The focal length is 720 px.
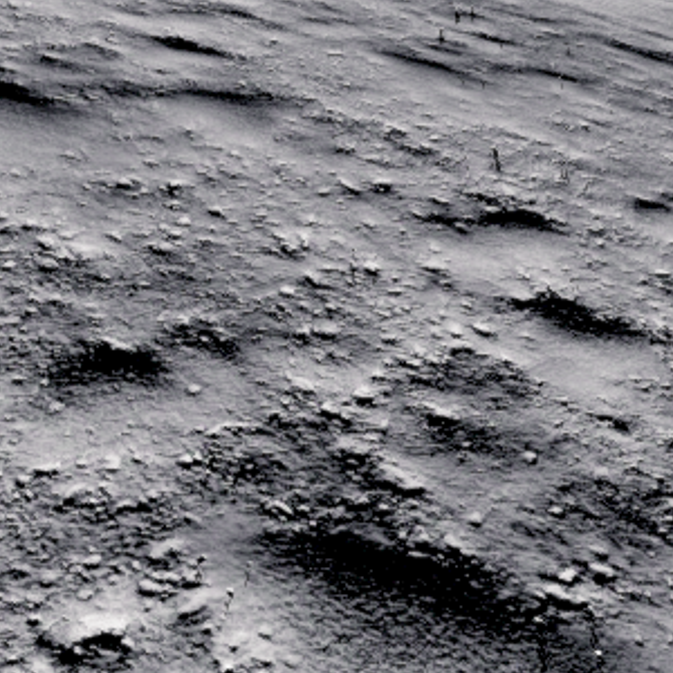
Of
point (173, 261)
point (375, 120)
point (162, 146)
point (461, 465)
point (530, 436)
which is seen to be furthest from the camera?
point (375, 120)

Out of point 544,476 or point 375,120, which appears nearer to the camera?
point 544,476

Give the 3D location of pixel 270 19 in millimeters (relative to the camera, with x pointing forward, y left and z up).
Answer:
(7108, 682, 3270)

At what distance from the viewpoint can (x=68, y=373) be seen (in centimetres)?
268

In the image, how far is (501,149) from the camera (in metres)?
5.51

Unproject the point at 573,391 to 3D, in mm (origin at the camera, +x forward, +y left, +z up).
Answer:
(3217, -1037, -229)

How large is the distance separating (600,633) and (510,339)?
1.45 m

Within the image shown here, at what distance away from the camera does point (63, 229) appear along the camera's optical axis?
3409mm

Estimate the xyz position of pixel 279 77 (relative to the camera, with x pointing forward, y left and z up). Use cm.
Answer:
(573, 47, 214)

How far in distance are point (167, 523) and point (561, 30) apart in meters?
9.37

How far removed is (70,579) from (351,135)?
3.78 m

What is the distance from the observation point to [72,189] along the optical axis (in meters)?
3.72

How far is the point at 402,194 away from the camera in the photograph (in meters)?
4.45

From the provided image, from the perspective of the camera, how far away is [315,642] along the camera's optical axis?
2.06 meters

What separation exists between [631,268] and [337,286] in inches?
76.4

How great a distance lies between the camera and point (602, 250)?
14.5 feet

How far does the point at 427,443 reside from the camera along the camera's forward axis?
2.78 metres

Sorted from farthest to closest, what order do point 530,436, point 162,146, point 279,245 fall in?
point 162,146, point 279,245, point 530,436

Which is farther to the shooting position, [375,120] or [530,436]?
[375,120]

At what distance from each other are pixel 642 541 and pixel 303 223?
7.39 ft

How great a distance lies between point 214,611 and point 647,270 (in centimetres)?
337

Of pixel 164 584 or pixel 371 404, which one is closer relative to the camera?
pixel 164 584

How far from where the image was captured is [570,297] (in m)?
3.86
